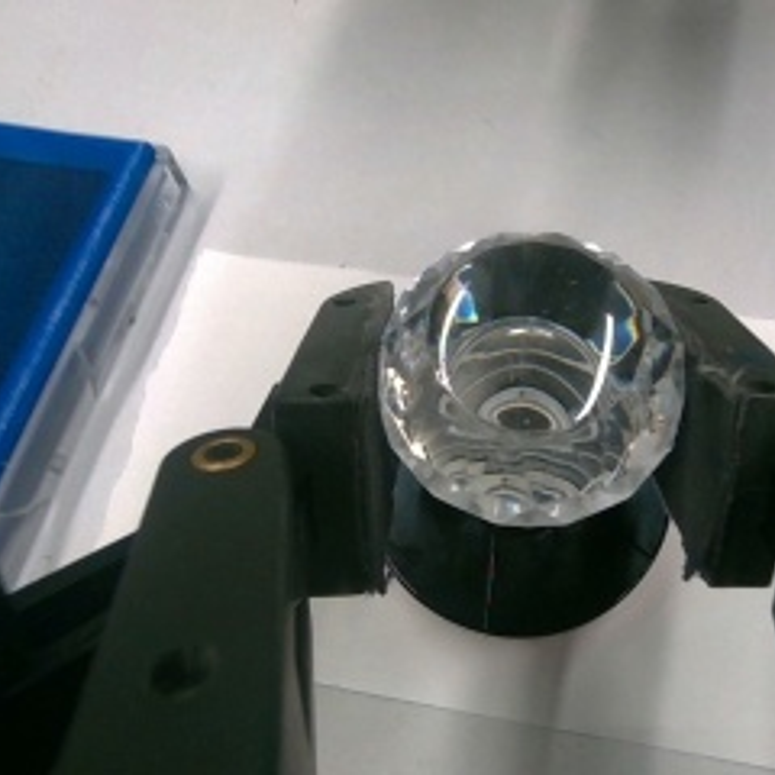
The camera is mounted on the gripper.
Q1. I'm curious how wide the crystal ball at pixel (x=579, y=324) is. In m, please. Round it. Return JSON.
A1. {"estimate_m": 0.04}

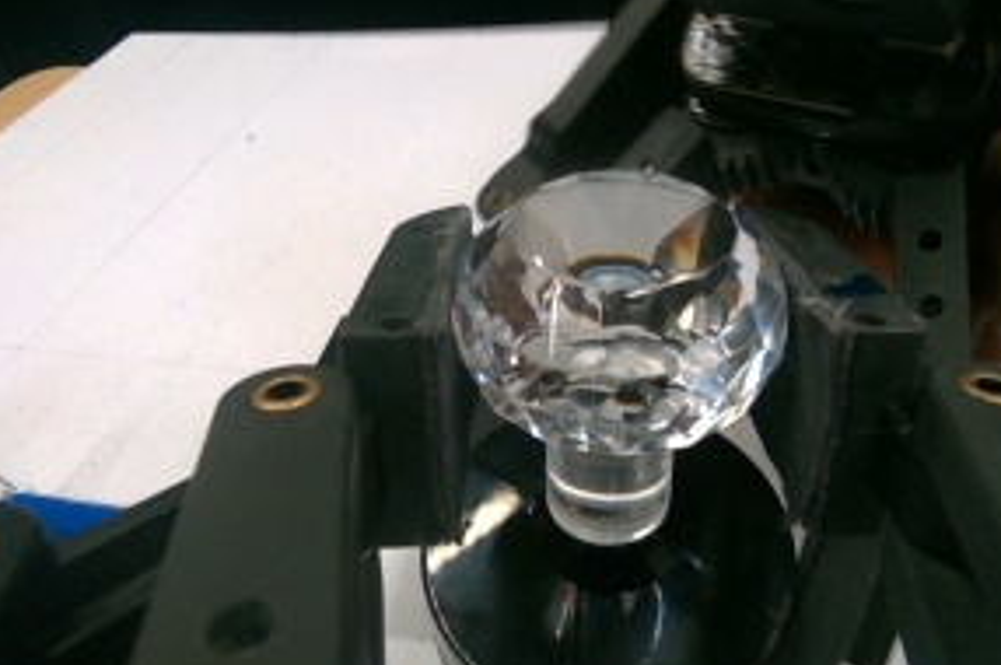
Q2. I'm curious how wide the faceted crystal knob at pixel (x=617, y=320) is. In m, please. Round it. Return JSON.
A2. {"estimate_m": 0.03}

